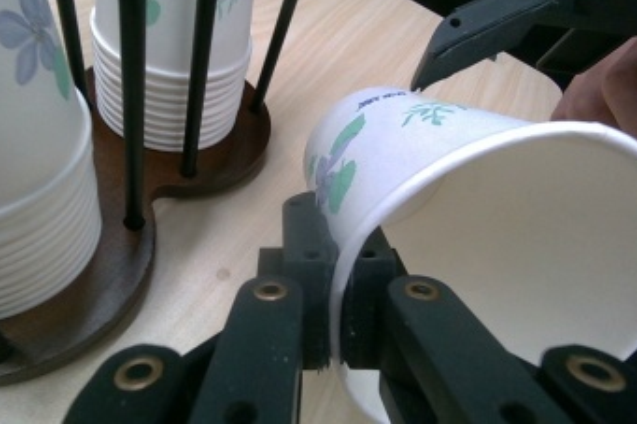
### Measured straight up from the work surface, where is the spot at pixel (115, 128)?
It's 1.5 centimeters up.

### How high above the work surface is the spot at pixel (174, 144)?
Its height is 1.8 centimeters.

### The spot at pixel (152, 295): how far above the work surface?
Its height is 0.0 centimeters.

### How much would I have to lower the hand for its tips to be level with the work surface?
I'd estimate 7.8 centimeters.

